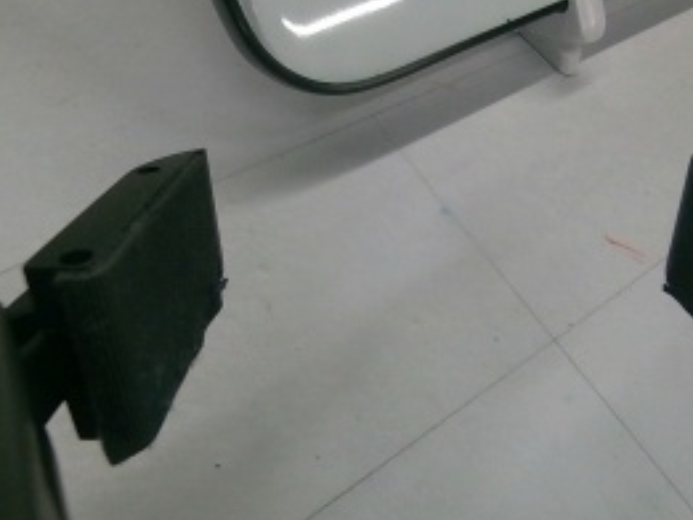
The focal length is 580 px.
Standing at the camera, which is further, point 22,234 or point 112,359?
point 22,234

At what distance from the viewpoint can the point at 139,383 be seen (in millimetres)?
78

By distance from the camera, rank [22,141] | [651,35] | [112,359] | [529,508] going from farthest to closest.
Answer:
[651,35]
[22,141]
[529,508]
[112,359]

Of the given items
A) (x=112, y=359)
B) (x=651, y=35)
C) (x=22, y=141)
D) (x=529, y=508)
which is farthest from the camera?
(x=651, y=35)

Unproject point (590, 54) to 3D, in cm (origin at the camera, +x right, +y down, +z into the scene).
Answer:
(9.5, -8.0, 21.1)

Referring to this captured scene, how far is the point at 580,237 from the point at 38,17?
19.2 centimetres

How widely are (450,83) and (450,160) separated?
35mm

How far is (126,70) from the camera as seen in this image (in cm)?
19.3

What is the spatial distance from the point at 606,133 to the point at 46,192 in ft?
0.585

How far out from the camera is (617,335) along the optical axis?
0.158 meters

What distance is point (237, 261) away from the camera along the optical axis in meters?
0.163

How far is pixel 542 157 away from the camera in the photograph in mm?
186

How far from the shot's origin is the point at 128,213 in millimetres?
82

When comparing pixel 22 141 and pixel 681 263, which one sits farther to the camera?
pixel 22 141

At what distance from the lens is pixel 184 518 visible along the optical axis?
0.133 meters

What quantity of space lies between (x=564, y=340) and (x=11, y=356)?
132 mm

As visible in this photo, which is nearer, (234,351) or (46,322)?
(46,322)

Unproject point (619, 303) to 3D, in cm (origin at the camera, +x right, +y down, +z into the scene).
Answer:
(8.1, 1.3, 16.2)

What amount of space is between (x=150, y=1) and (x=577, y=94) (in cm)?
15.7

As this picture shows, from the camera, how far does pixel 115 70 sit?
0.193 m

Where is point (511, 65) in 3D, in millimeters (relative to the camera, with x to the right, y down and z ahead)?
(61, -73, 206)

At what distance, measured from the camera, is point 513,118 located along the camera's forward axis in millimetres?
194

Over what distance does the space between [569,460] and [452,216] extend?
7.5 centimetres
